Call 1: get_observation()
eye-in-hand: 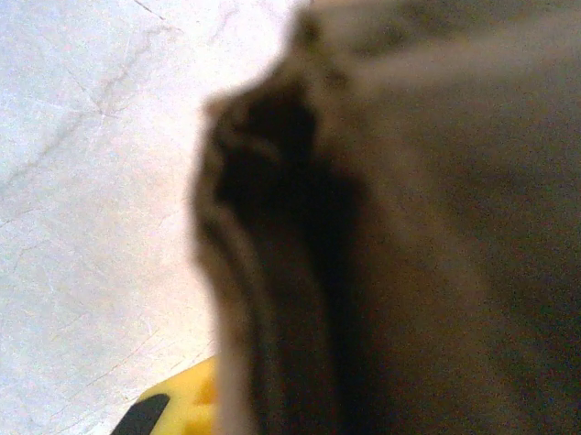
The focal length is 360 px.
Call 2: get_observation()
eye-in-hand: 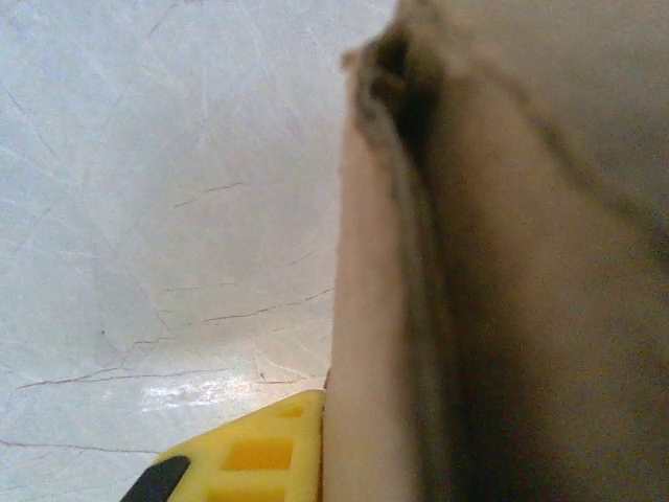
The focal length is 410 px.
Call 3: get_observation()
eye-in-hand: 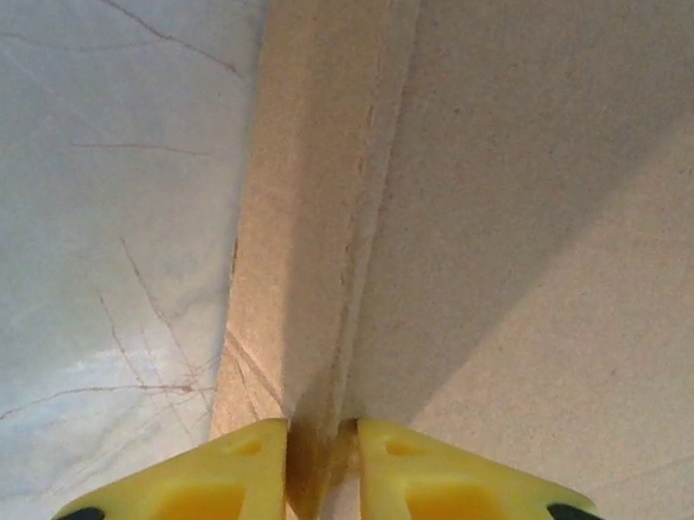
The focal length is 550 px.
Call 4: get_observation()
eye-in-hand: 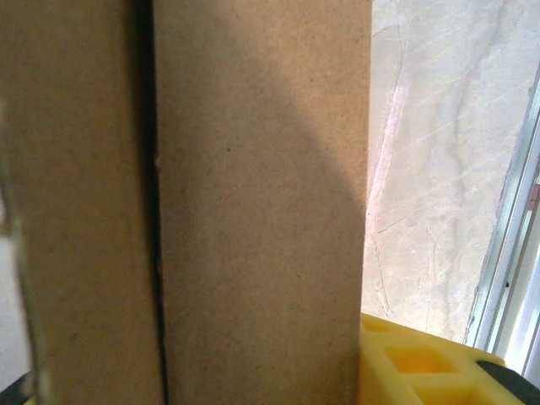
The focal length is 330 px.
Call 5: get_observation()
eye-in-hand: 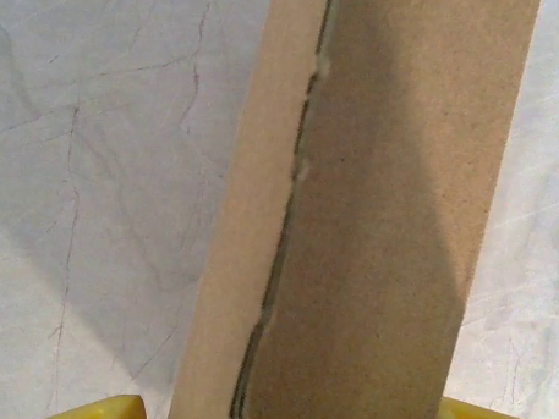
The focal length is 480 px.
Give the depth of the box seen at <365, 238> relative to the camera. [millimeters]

70 millimetres

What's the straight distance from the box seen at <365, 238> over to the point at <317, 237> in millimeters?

8 millimetres

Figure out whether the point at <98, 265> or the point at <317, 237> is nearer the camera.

the point at <317, 237>

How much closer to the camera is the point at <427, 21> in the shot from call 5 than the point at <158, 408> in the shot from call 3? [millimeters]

41 millimetres

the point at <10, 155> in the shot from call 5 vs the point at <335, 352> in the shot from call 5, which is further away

the point at <10, 155> in the shot from call 5

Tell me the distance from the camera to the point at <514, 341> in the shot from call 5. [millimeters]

236 millimetres

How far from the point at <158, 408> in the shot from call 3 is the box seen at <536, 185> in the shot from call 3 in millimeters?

88 millimetres

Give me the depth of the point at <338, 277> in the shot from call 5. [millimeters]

68 millimetres

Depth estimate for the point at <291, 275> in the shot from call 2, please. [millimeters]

112 millimetres

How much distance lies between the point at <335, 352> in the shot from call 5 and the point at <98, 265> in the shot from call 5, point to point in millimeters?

170 millimetres

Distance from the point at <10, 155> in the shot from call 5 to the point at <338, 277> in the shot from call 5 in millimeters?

189 millimetres

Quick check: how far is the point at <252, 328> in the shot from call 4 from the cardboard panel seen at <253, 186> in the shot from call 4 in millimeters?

26 millimetres

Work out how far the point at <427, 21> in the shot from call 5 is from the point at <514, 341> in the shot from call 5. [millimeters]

209 millimetres

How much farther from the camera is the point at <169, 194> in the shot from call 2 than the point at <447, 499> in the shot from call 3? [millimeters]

25 millimetres

